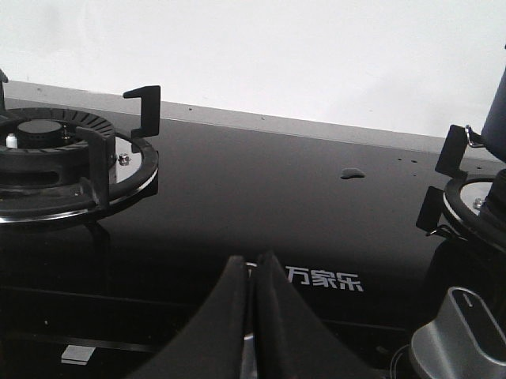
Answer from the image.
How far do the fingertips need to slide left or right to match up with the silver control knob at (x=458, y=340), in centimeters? Estimate: 8.6 cm right.
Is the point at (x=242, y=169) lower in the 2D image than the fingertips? No.
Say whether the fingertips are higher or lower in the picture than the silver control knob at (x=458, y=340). The fingertips are higher in the picture.
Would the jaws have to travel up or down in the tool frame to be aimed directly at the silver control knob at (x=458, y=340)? Shift down.
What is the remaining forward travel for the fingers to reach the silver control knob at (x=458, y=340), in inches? Still 1.2 in.
